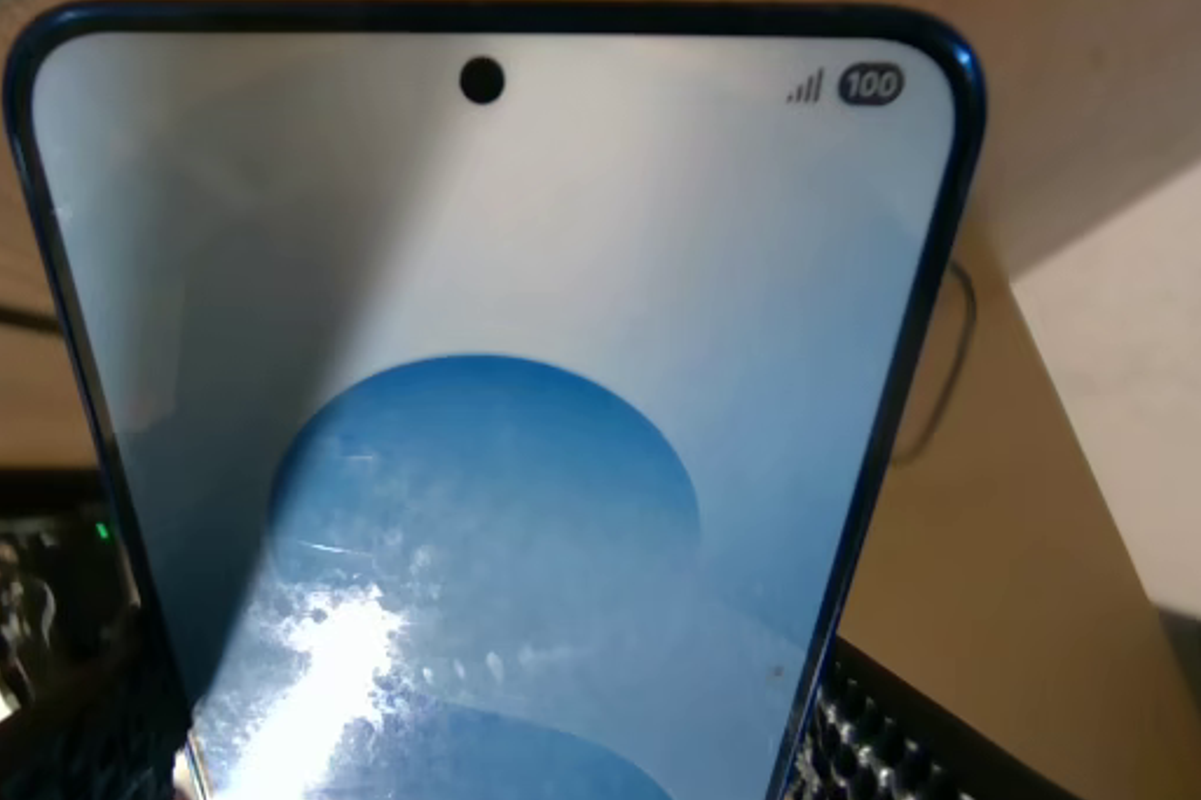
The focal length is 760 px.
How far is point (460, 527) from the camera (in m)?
0.08
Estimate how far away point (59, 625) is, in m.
0.46
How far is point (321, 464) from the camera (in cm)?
7.3
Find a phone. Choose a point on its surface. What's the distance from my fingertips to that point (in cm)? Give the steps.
Where the fingertips would meet: pixel (482, 674), depth ≈ 9.5 cm
Phone: pixel (497, 256), depth ≈ 6.4 cm
Forward = object depth - fingertip depth = 6.4 - 9.5 = -3.1 cm
Right of the fingertips ≈ 0.2 cm
Down from the fingertips ≈ -4.6 cm
Total distance = sqrt(forward^2 + right^2 + down^2) = sqrt((-3.1)^2 + 0.2^2 + (-4.6)^2) = 5.6 cm
